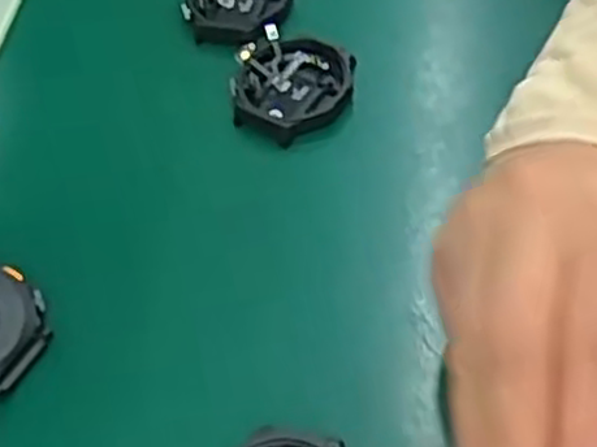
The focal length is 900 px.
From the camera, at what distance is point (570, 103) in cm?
29.6

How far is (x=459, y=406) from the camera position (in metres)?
0.242

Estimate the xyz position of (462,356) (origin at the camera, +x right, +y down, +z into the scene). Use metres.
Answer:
(0.044, 0.035, 0.244)

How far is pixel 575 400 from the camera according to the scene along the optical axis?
0.229 meters

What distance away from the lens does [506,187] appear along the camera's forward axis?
24.6 cm

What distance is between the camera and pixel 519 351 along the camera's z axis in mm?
231

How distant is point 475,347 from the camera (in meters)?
0.239

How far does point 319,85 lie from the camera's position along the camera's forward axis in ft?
1.269

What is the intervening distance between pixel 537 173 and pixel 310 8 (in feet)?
0.766

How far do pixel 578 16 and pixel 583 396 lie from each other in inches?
6.04

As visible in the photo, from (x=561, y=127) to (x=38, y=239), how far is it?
282mm

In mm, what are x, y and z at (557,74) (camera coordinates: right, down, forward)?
(90, -52, 307)

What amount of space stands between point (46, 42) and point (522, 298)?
0.322 m

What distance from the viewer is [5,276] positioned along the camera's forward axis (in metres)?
0.337

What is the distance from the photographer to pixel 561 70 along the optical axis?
307mm

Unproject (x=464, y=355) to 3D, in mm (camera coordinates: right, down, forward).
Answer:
(45, 35, 243)
